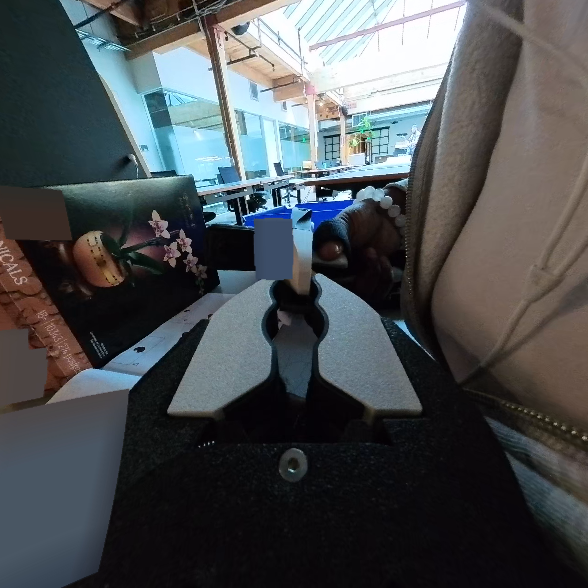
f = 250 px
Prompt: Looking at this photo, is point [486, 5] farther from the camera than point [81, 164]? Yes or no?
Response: no

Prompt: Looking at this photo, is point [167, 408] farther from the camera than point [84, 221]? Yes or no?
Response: no

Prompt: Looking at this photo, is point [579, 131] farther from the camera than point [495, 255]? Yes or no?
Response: no

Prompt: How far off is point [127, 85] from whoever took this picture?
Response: The depth is 4013 mm.

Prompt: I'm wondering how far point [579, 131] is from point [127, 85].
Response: Close to 5875 mm.

